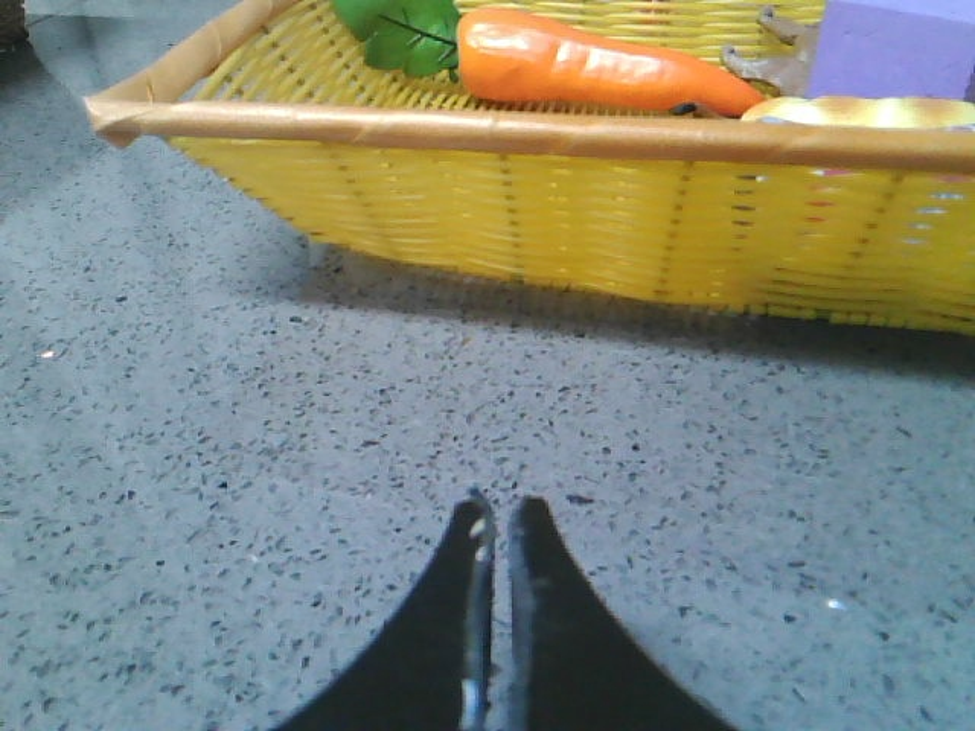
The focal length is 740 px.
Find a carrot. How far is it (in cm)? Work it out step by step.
Pixel: (520, 57)
Edges: (459, 52), (723, 69)
Apparent size = sqrt((723 - 459)^2 + (69 - 52)^2) = 265 px
Real size ≈ 11.9 cm
Distance = focal length * real size / apparent size = 740 * 11.9 / 265 = 33.2 cm
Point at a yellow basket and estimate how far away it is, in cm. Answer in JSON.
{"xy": [838, 224], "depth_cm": 18.2}
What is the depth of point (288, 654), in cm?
14.8
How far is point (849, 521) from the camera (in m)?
0.17
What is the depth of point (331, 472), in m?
0.18
